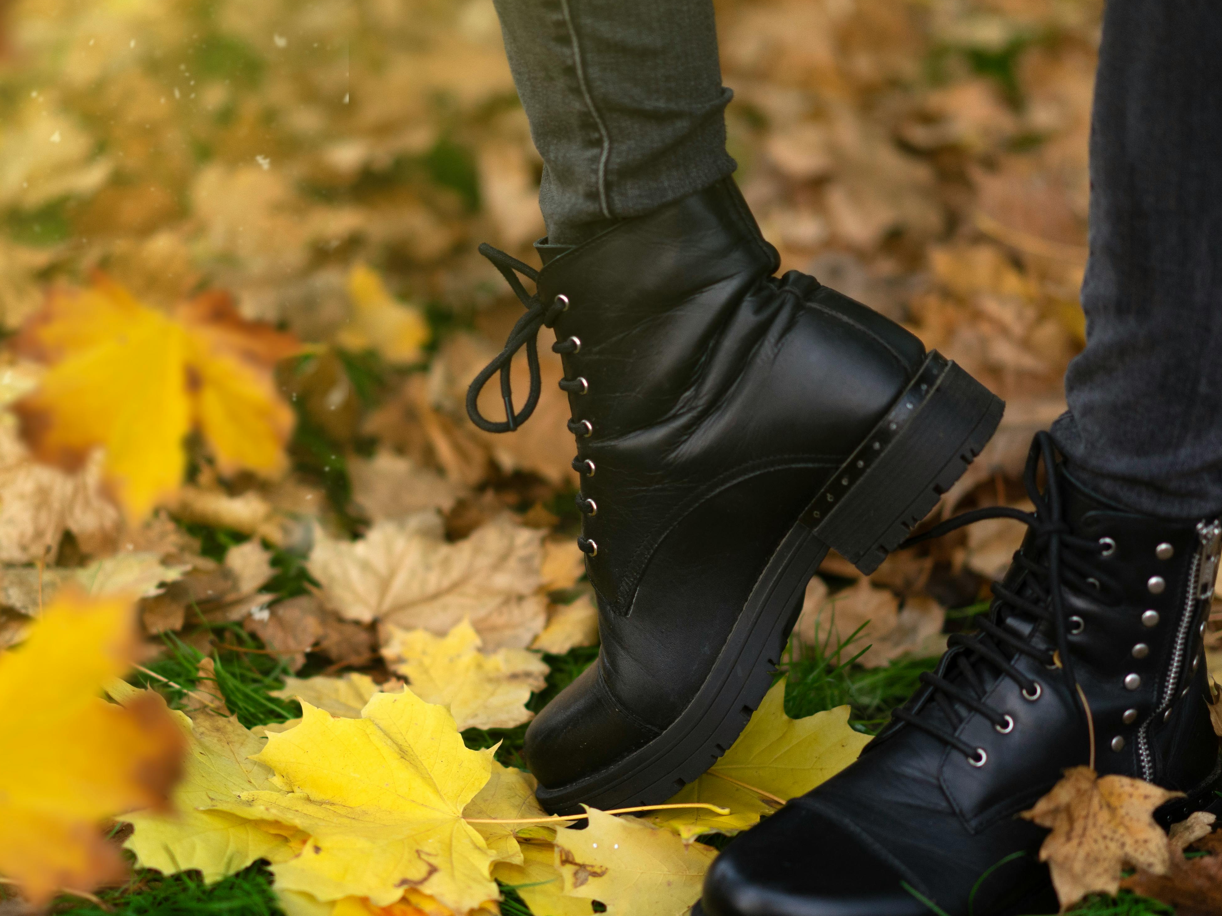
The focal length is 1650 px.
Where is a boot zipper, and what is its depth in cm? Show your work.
Pixel: (1191, 605)
Edge pixels: (1142, 777), (1217, 521)
Size in pixels = sqrt((1217 - 1142)^2 + (777 - 521)^2) = 267 px
Real size ≈ 10.4 cm
Distance from the camera = focal length * real size / size in pixels = 1650 * 10.4 / 267 = 64.3 cm
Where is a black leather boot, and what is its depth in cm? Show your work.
Pixel: (714, 478)
Edge pixels: (635, 803), (736, 192)
Size in pixels = sqrt((736 - 635)^2 + (803 - 192)^2) = 619 px
Real size ≈ 26.4 cm
Distance from the camera = focal length * real size / size in pixels = 1650 * 26.4 / 619 = 70.4 cm
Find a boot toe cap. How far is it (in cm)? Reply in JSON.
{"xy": [813, 891], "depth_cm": 61.4}
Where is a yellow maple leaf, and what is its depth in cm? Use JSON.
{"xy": [8, 723], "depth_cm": 56.0}
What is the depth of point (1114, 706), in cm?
65.4
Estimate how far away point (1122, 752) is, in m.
0.659
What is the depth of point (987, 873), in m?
0.636
